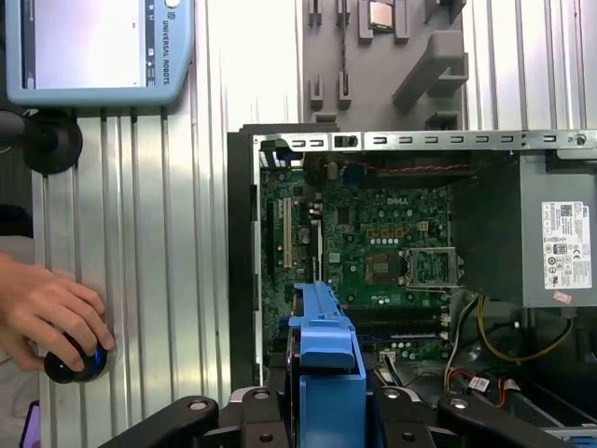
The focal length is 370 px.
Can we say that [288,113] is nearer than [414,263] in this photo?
No

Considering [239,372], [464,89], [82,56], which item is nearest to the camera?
[239,372]

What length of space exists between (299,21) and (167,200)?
0.296m

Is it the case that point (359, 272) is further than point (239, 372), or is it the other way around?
point (359, 272)

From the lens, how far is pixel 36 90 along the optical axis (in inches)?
17.70

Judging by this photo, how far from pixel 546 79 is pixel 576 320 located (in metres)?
0.318

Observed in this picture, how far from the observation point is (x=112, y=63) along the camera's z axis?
1.497 feet

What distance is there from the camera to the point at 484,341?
43.5 centimetres

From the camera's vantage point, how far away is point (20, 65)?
0.449m

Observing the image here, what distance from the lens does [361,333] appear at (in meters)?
0.454

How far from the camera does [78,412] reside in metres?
0.478

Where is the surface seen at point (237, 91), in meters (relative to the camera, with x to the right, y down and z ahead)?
(-0.078, -0.182, 0.489)

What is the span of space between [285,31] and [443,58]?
9.25 inches

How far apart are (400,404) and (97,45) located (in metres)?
0.526

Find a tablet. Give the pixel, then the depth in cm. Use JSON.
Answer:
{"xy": [93, 47], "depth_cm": 45.6}

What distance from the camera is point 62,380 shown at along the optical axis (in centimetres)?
42.7

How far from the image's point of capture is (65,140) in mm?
476

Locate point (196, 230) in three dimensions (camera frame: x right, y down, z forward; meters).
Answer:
(-0.131, 0.002, 0.486)
